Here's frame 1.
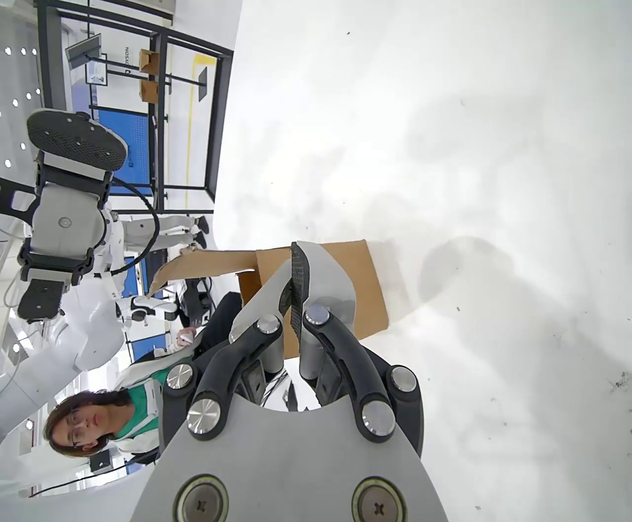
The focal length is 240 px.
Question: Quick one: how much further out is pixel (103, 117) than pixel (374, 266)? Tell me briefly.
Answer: Along the optical axis, pixel (103, 117) is offset behind pixel (374, 266) by 259.0 centimetres.

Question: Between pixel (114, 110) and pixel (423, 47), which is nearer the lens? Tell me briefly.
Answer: Checking pixel (423, 47) against pixel (114, 110), the one with less depth is pixel (423, 47).

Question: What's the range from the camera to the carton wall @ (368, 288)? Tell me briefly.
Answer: In camera coordinates, the carton wall @ (368, 288) has a depth of 21.2 centimetres.

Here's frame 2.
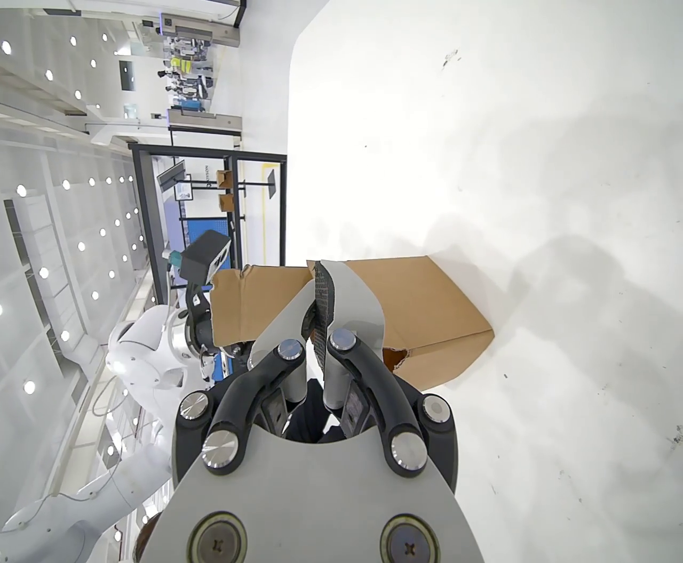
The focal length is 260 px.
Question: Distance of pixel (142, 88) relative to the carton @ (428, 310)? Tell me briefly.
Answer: A straight line from the carton @ (428, 310) to pixel (142, 88) would be 629.0 centimetres long.

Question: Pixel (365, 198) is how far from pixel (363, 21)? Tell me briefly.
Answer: Going straight from pixel (363, 21) to pixel (365, 198) covers 18.9 centimetres.

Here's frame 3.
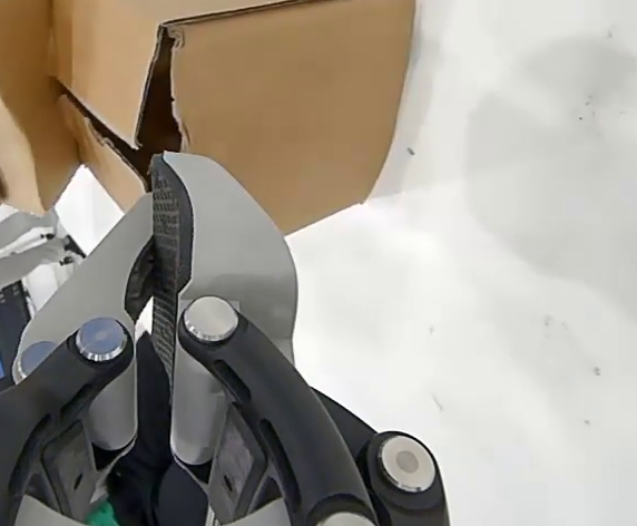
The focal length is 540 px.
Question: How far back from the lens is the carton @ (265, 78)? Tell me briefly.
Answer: In camera coordinates, the carton @ (265, 78) has a depth of 13.9 centimetres.

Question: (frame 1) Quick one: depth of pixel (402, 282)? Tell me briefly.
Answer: From the lens, pixel (402, 282) is about 20.1 centimetres away.

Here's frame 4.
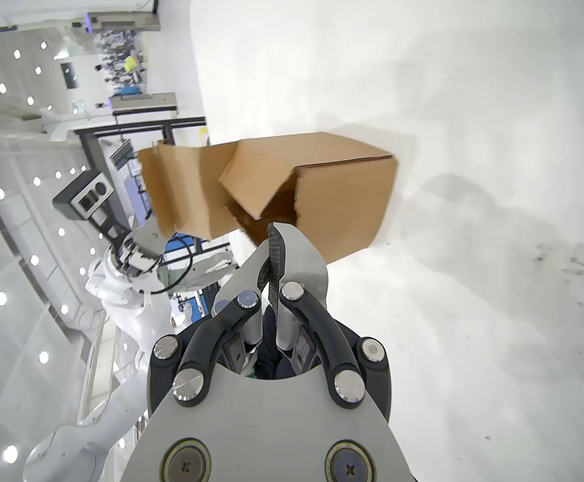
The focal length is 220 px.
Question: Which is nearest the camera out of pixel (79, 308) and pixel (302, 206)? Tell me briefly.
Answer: For pixel (79, 308) versus pixel (302, 206), closer to the camera is pixel (302, 206).

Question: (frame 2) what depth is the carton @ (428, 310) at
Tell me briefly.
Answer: The carton @ (428, 310) sits 16.2 centimetres from the camera.

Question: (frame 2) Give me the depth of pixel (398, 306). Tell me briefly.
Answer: In camera coordinates, pixel (398, 306) has a depth of 15.7 centimetres.

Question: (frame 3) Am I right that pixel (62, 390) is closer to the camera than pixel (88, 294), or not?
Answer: Yes.

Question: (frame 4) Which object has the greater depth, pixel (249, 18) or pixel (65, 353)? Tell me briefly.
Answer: Of pixel (249, 18) and pixel (65, 353), the one sitting further away is pixel (65, 353).

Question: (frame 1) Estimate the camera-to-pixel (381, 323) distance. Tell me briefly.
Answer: From the lens, pixel (381, 323) is about 21.4 centimetres away.

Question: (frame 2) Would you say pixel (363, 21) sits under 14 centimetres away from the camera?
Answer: No.

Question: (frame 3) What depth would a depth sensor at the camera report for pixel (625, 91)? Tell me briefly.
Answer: Seen from the camera, pixel (625, 91) lies at a depth of 13.5 centimetres.

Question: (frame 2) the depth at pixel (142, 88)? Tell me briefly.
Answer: From where the picture was taken, pixel (142, 88) is about 435.2 centimetres away.

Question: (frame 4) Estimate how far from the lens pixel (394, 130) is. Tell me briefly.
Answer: Relative to the camera, pixel (394, 130) sits at a depth of 13.9 centimetres.

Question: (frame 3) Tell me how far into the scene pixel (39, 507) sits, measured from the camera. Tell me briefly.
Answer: Pixel (39, 507) has a depth from the camera of 6.1 centimetres.

